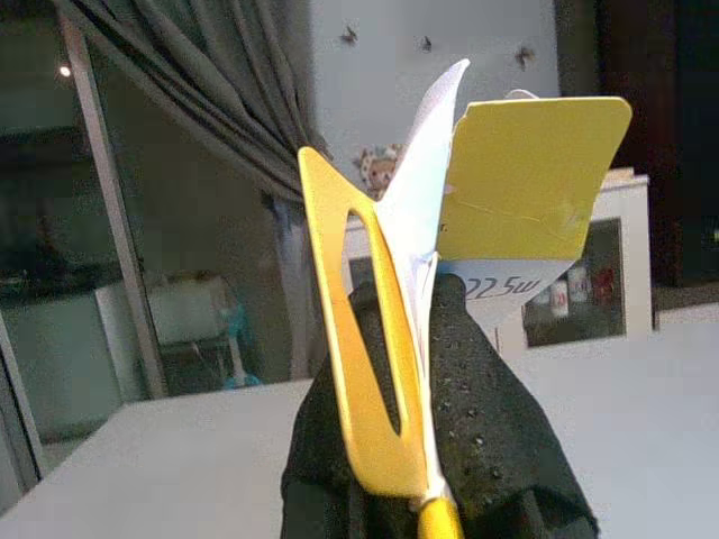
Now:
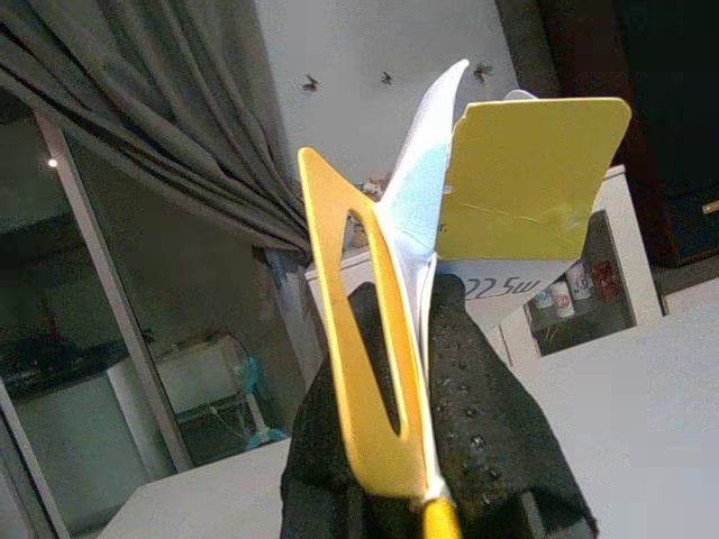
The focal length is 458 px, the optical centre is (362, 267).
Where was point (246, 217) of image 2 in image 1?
[260, 161]
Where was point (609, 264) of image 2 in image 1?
[611, 272]
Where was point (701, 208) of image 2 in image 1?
[713, 232]
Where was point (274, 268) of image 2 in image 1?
[280, 218]
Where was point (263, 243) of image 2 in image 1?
[273, 190]
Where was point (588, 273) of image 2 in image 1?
[588, 277]
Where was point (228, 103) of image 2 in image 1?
[261, 40]
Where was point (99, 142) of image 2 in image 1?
[122, 56]
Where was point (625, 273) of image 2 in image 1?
[625, 283]
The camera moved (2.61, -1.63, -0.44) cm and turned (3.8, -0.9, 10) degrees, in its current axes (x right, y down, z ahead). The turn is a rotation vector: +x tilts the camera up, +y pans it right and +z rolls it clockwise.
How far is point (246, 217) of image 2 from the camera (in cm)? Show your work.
Match in image 1: (260, 161)
Lens distortion: small
Without the rotation = (260, 161) rotated by (-3.8, 0.9, -10) degrees = (255, 211)
Shift in x = 255 - 246 = 9 px, too small to triangulate
Depth ≈ 122.4 cm
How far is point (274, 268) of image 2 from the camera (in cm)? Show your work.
Match in image 1: (280, 218)
Lens distortion: small
Without the rotation = (280, 218) rotated by (-3.8, 0.9, -10) degrees = (283, 263)
Shift in x = 283 - 274 = 9 px, too small to triangulate
Depth ≈ 130.4 cm
